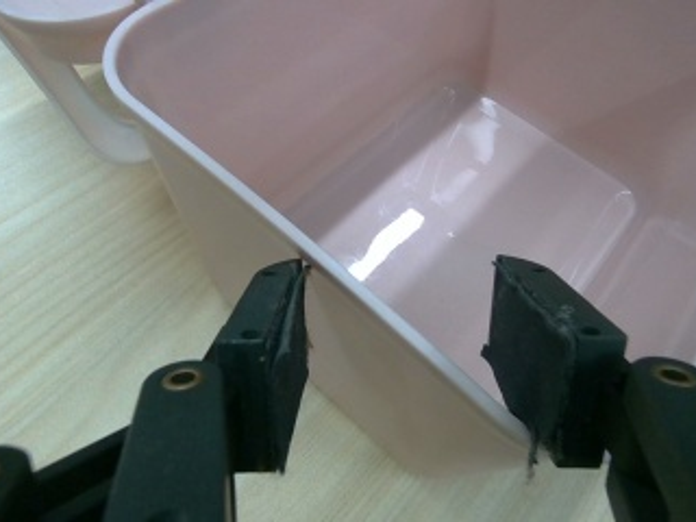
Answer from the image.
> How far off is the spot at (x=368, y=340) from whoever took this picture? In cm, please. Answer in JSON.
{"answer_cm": 9.8}
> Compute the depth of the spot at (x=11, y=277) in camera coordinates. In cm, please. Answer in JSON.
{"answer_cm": 22.6}
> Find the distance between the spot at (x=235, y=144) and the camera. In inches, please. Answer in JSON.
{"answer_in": 7.8}
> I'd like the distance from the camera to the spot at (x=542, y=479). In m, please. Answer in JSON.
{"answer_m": 0.196}
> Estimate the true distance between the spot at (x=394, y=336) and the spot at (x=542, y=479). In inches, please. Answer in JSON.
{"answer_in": 6.1}
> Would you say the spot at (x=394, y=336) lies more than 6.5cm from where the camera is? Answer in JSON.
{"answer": true}
